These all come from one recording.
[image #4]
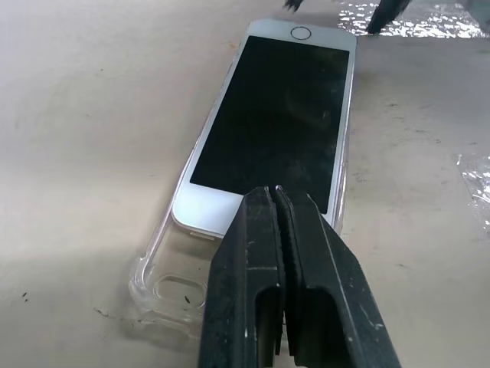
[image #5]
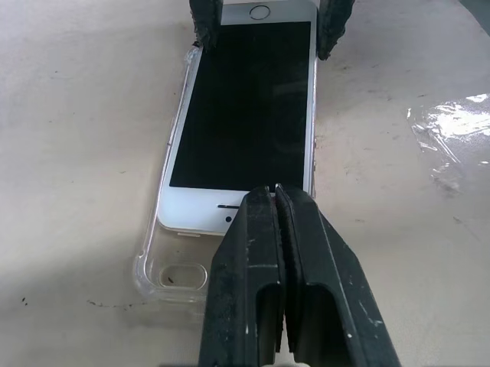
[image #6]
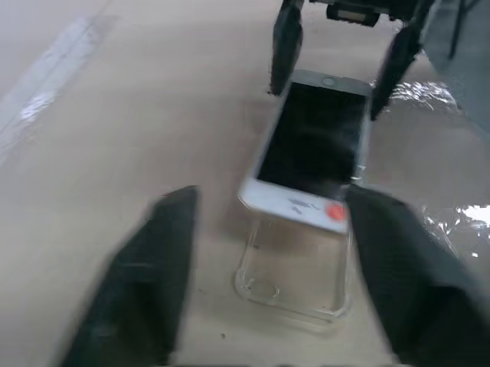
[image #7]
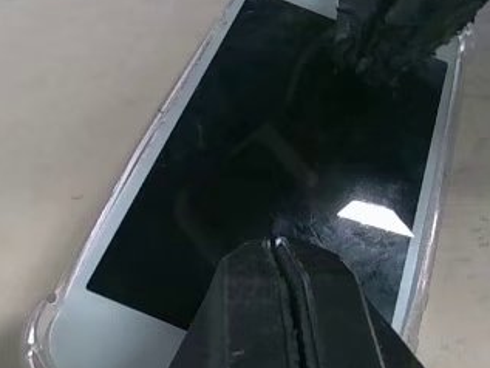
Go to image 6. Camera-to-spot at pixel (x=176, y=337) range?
76mm
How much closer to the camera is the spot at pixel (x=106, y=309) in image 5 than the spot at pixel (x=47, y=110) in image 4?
43mm
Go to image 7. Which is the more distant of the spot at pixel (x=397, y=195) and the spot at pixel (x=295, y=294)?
the spot at pixel (x=397, y=195)
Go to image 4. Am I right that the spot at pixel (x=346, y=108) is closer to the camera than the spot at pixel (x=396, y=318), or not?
nope
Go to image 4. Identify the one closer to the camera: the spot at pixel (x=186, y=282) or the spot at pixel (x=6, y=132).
the spot at pixel (x=186, y=282)
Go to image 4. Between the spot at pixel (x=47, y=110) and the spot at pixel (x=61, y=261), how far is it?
82mm
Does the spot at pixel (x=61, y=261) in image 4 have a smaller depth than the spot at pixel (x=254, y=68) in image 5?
yep
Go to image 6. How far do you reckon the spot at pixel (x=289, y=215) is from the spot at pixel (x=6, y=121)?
252mm
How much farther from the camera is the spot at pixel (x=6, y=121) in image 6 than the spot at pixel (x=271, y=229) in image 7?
138mm
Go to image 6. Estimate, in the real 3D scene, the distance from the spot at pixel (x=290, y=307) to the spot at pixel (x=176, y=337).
83mm
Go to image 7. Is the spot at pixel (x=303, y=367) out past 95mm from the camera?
nope
